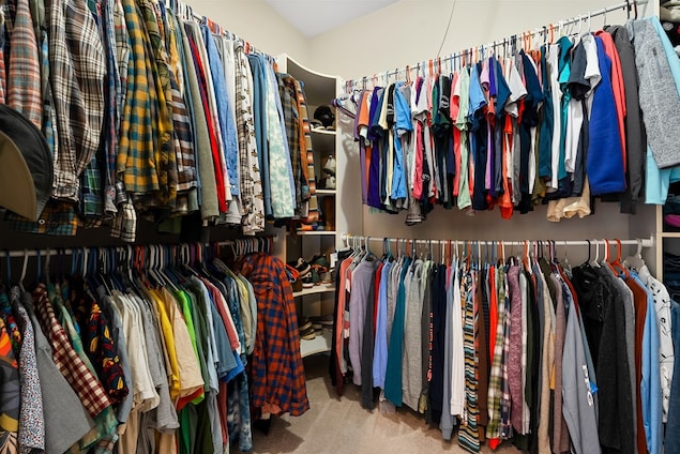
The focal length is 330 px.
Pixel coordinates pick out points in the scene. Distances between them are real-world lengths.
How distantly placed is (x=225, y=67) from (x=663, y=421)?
217 cm

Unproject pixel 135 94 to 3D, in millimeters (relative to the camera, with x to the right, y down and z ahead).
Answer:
(-583, -377, 944)

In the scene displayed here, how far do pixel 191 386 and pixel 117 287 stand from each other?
1.42ft

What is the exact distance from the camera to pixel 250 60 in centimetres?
143

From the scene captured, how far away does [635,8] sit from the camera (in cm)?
141

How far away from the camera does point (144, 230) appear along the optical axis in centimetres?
157

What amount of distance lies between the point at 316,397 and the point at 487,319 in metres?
1.15

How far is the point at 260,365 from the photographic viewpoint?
1.48 meters

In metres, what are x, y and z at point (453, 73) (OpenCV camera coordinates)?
(0.58, -0.78, 1.68)

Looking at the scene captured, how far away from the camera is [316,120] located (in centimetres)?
227

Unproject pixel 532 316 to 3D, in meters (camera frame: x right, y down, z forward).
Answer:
(0.85, 0.39, 1.45)

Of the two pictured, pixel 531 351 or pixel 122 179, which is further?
pixel 531 351

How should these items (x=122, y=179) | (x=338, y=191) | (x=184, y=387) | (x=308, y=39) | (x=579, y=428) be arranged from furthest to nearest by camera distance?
(x=308, y=39)
(x=338, y=191)
(x=579, y=428)
(x=184, y=387)
(x=122, y=179)

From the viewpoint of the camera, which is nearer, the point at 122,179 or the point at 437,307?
the point at 122,179

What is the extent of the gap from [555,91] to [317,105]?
1.66 metres

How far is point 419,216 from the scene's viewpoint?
5.89 feet

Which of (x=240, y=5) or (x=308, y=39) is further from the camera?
(x=308, y=39)

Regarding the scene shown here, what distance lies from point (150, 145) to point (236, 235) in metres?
1.10

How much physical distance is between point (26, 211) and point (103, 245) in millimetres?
1050

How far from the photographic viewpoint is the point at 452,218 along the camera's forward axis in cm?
216

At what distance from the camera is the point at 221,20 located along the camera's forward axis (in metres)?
2.09

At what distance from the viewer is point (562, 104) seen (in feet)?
4.66

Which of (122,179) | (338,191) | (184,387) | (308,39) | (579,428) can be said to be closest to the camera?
(122,179)
